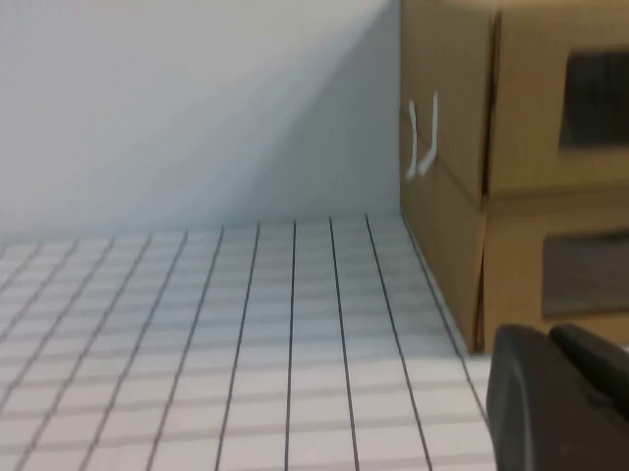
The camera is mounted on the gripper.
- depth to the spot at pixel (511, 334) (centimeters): 11.2
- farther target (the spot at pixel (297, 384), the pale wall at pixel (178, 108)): pale wall at pixel (178, 108)
